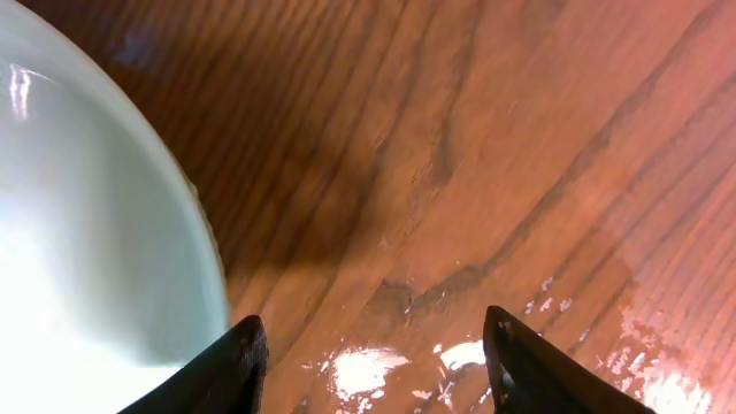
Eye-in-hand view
- Checking: how far is the spot at (200, 78) from my camera right now? Tell me briefly.
- Somewhere near 12.7 cm.
- What's the depth to the spot at (70, 207)? Answer in a sentence.
- The depth is 12.3 cm.
- Quick one: depth of the spot at (240, 258)? Tell me briefly.
- Depth: 13.4 cm.
- Farther one, the spot at (685, 171) or the spot at (77, 219)? Answer in a sentence.
- It's the spot at (685, 171).
- I want to know how far the spot at (708, 193) is from the spot at (733, 159). Tell me briefly.
- ~1.7 cm
